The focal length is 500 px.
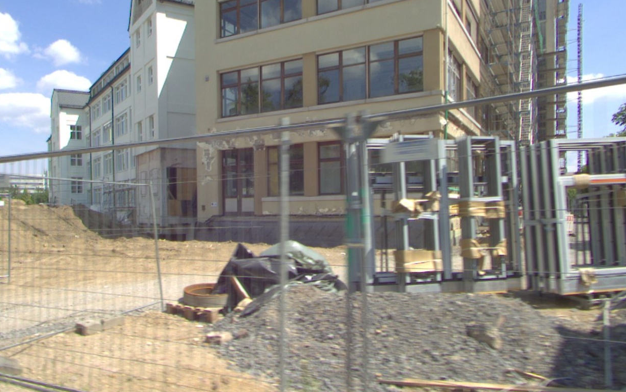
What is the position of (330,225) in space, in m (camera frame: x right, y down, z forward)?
(0.78, 1.39, 24.35)

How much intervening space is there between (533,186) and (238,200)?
1990 centimetres

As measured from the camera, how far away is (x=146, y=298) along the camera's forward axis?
883 cm

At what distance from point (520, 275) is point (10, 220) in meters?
23.3

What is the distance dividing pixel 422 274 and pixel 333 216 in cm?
1664

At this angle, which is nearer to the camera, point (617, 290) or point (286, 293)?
point (286, 293)

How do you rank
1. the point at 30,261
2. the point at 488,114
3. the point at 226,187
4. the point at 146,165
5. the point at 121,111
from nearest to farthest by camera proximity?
the point at 30,261
the point at 226,187
the point at 488,114
the point at 146,165
the point at 121,111

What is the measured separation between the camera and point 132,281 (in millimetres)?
10794

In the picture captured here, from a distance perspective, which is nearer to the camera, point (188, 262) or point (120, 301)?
point (120, 301)

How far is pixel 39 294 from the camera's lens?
9121 millimetres

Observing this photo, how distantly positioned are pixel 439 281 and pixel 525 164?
2.72 meters

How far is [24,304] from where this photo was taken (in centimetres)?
802

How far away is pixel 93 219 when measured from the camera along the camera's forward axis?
28.0 m

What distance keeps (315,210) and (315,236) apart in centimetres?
129

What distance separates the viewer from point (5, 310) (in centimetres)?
763

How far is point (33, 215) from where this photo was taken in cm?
2512

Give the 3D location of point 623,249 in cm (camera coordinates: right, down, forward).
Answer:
(487, 83, 859)

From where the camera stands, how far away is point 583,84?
7.59 feet

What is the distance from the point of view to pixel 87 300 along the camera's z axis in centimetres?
846

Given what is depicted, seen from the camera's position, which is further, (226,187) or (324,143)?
(226,187)

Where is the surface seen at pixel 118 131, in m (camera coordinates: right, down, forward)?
(-24.93, -8.01, 61.54)

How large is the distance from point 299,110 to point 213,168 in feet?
19.5

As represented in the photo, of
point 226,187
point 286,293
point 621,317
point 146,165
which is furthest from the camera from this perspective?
point 146,165
